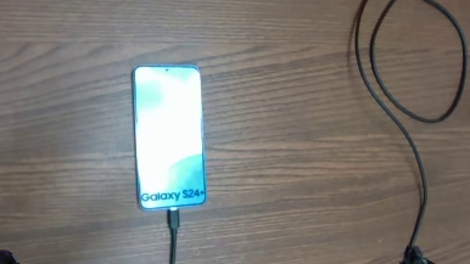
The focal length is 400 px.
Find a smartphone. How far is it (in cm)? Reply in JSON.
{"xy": [167, 84], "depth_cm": 44.7}
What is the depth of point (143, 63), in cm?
44.8
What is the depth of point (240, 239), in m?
0.47
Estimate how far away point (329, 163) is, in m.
0.51
